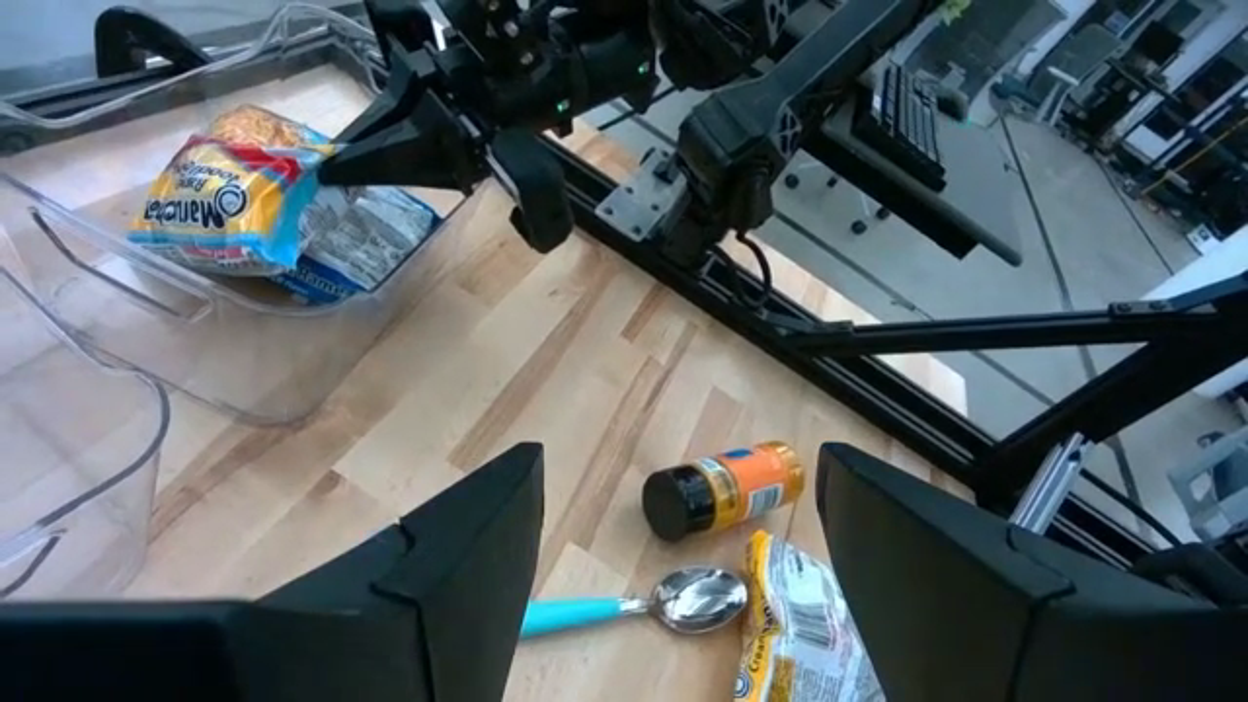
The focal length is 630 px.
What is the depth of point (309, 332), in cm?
38.4
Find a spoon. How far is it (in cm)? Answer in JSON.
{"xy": [695, 603], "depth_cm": 36.4}
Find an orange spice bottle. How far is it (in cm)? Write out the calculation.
Position in the image: (716, 490)
Edge pixels: (714, 456), (732, 524)
Apparent size = √((732 - 714)² + (524 - 456)²) = 70 px
True size ≈ 4.3 cm
Distance = focal length × true size / apparent size = 630 × 4.3 / 70 = 38.7 cm
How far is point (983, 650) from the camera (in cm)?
6.6
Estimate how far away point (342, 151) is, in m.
0.337
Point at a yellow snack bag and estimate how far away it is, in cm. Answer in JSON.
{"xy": [804, 660], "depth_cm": 33.4}
